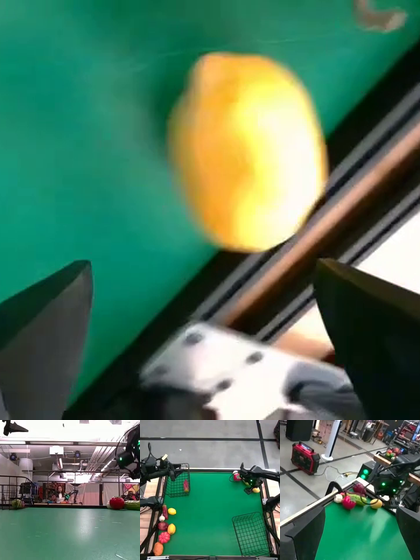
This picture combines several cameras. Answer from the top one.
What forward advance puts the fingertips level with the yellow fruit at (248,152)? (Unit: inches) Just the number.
1.4
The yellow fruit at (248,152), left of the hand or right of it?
right
